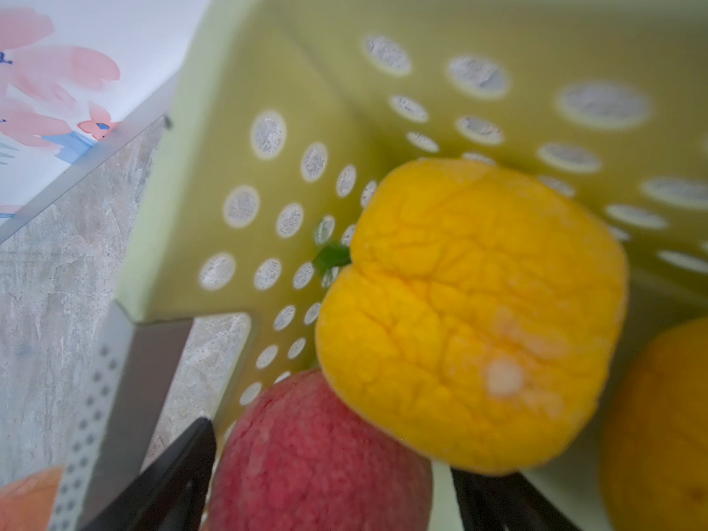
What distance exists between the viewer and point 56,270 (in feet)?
0.84

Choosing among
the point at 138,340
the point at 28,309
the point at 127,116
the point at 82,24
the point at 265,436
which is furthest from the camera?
the point at 28,309

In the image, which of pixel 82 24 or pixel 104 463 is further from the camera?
pixel 82 24

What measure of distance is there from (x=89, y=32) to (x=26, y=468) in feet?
1.21

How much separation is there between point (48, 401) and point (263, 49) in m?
0.36

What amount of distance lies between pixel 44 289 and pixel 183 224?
340 millimetres

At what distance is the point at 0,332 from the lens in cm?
31.0

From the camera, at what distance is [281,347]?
0.334 feet

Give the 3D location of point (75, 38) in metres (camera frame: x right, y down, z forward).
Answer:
(-0.167, -0.127, 0.167)

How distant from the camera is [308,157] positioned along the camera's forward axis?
7.0 centimetres

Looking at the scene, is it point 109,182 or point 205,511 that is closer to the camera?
point 205,511

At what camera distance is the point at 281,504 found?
0.07m

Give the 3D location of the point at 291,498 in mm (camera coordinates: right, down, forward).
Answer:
(-15, 52, 70)

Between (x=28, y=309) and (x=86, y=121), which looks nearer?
(x=86, y=121)

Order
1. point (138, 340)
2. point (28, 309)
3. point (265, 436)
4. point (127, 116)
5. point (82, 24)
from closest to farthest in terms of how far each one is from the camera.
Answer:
point (138, 340) → point (265, 436) → point (82, 24) → point (127, 116) → point (28, 309)

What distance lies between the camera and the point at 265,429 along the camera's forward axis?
8.0cm

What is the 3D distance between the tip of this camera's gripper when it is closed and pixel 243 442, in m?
0.03

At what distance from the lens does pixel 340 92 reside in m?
0.07

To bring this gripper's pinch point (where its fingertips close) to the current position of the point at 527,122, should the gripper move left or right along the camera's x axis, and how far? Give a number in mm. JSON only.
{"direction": "right", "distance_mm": 37}

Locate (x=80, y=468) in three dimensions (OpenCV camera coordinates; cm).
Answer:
(-6.3, 4.4, 6.5)

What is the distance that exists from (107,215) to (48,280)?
0.11m

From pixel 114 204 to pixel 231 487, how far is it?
0.23 metres

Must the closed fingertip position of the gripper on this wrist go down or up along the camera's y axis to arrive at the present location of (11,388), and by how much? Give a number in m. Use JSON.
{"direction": "down", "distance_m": 0.071}

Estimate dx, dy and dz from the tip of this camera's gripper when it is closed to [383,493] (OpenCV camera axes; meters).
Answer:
(0.013, 0.001, -0.022)

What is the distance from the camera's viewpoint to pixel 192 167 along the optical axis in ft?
0.17

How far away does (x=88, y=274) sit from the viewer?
230 millimetres

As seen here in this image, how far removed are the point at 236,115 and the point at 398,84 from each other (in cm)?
3.3
